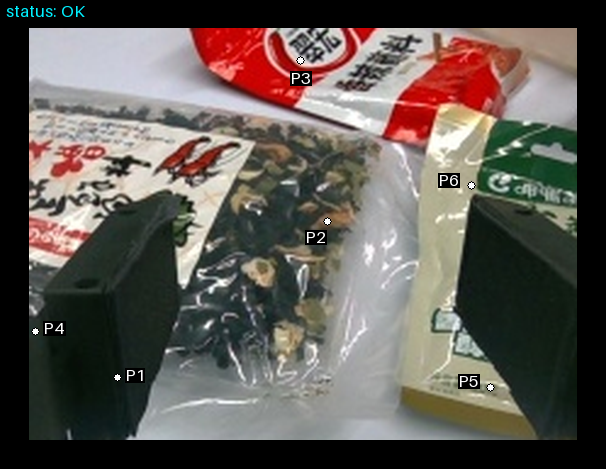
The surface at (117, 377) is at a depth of 8 centimetres.
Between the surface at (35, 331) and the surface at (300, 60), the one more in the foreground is the surface at (35, 331).
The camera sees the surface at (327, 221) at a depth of 23 centimetres.
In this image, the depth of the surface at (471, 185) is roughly 27 centimetres.
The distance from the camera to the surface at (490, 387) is 19 centimetres.
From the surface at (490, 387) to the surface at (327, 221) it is 9 centimetres.
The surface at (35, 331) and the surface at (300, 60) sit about 33 centimetres from each other.
